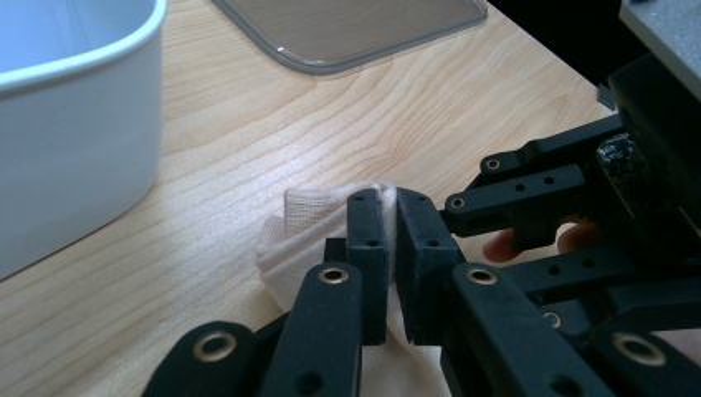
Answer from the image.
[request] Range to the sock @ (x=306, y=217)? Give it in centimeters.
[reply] 10.7 centimeters
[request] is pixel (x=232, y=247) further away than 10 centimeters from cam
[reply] yes
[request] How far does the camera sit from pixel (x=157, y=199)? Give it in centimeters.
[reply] 14.7 centimeters
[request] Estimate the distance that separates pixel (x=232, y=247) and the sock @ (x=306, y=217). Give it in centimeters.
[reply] 5.6 centimeters
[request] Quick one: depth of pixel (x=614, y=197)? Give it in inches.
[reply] 4.5 inches
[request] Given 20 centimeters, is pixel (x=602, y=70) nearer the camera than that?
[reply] no
